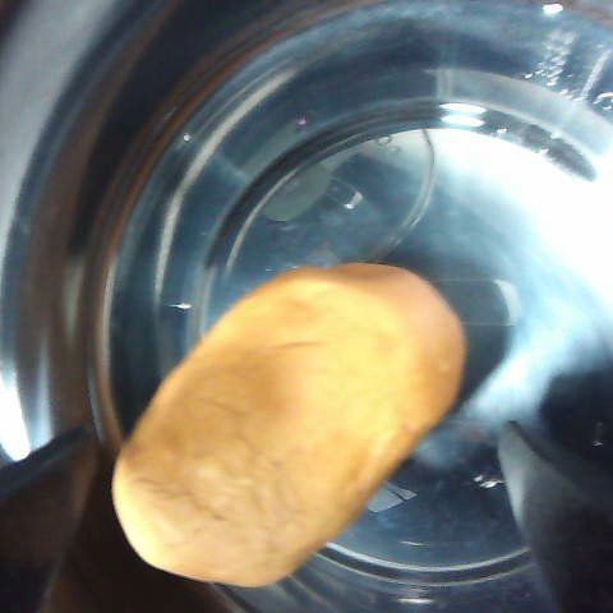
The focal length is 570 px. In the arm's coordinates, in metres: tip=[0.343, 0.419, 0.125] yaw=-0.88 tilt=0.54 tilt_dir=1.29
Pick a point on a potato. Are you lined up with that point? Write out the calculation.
Potato: at (286, 423)
Spot straight below the gripper: (301, 443)
Error right in the image ~ 0.002 m
Error up in the image ~ 0.007 m
Image right, in the arm's axes = (cos(yaw), sin(yaw)) = (cos(-0.88), sin(-0.88)) = (0.637, -0.771)
Image up, in the arm's axes = (-sin(yaw), cos(yaw)) = (0.771, 0.637)
Move = error right * image right + error up * image up = 0.002 * (0.637, -0.771) + 0.007 * (0.771, 0.637) = (0.007, 0.003) m
Goal = tip + move = (0.343, 0.419) + (0.007, 0.003) = (0.350, 0.422) m
Length of the move = sqrt(0.007**2 + 0.003**2) = 0.008 m
Lined up (within 0.02 m)? 0.008 < 0.02, so yes
